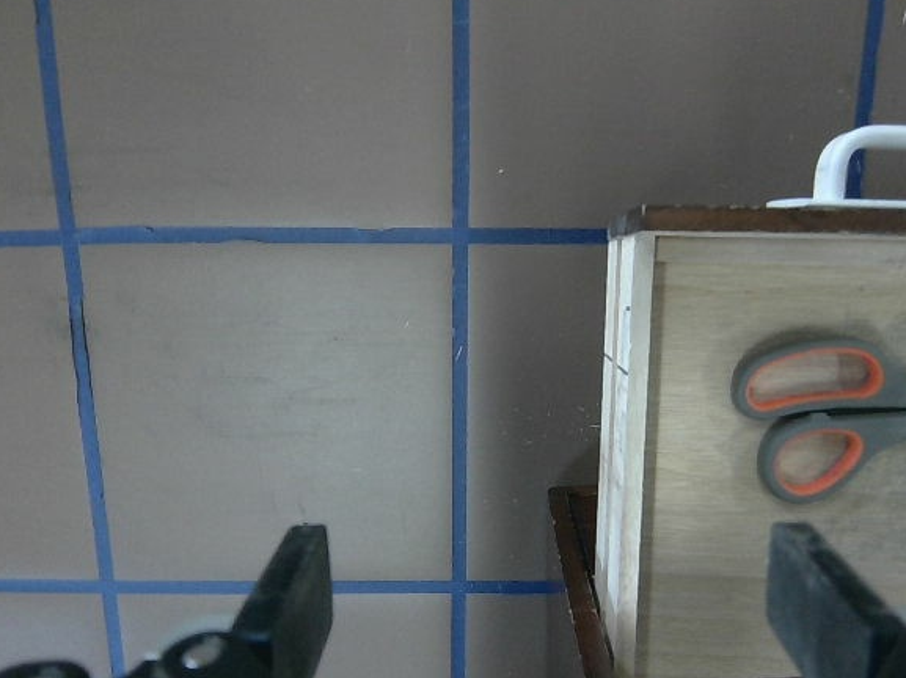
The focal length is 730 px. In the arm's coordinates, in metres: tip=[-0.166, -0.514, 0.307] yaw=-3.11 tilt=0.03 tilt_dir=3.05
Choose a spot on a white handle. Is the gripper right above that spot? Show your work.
White handle: pixel (872, 137)
Spot straight below the gripper: (511, 310)
Error right in the picture ≈ 0.144 m
Error up in the picture ≈ 0.091 m
Picture right, in the arm's axes = (cos(yaw), sin(yaw)) = (cos(-3.11), sin(-3.11)) = (-1.000, -0.032)
Picture up, in the arm's axes = (-sin(yaw), cos(yaw)) = (0.032, -1.000)
Move = error right × picture right + error up × picture up = 0.144 × (-1.000, -0.032) + 0.091 × (0.032, -1.000) = (-0.141, -0.096) m
Target = tip + move = (-0.166, -0.514) + (-0.141, -0.096) = (-0.307, -0.610) m
Length of the move = √((-0.141)² + (-0.096)²) = 0.171 m
Lined up (within 0.02 m)? 0.171 ≥ 0.02, so no
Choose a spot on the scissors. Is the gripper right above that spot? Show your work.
Scissors: pixel (840, 404)
Spot straight below the gripper: (511, 310)
Error right in the picture ≈ 0.150 m
Error up in the picture ≈ -0.028 m
Picture right, in the arm's axes = (cos(yaw), sin(yaw)) = (cos(-3.11), sin(-3.11)) = (-1.000, -0.032)
Picture up, in the arm's axes = (-sin(yaw), cos(yaw)) = (0.032, -1.000)
Move = error right × picture right + error up × picture up = 0.150 × (-1.000, -0.032) + (-0.028) × (0.032, -1.000) = (-0.151, 0.023) m
Target = tip + move = (-0.166, -0.514) + (-0.151, 0.023) = (-0.317, -0.491) m
Length of the move = √((-0.151)² + 0.023²) = 0.153 m
Lined up (within 0.02 m)? 0.153 ≥ 0.02, so no
